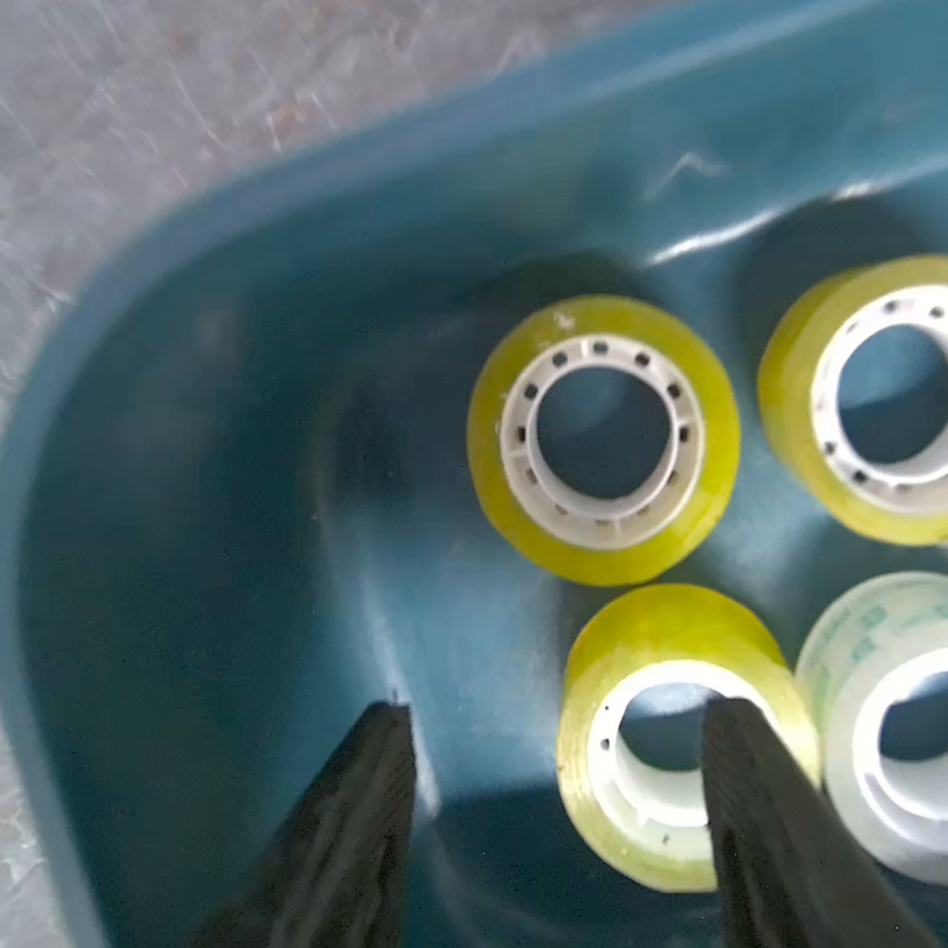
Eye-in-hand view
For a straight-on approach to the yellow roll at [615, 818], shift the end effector one centimetre right and four centimetres down.
